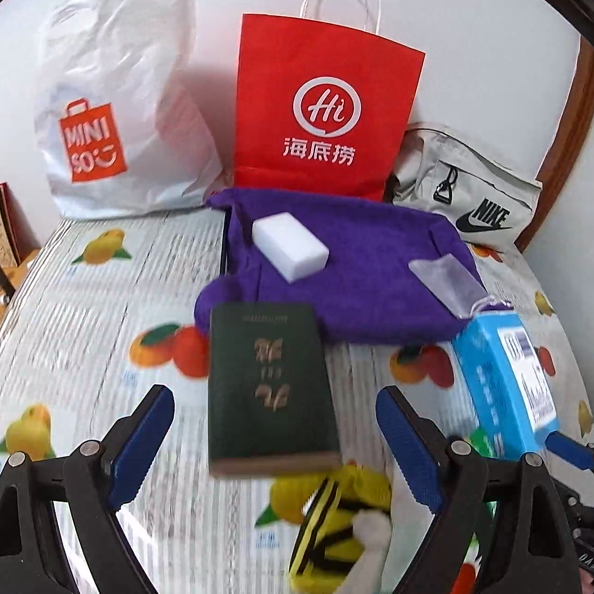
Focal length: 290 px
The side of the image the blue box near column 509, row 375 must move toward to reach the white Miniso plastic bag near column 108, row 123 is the left.
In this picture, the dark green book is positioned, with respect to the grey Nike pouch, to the left.
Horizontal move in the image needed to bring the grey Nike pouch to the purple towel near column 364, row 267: left.
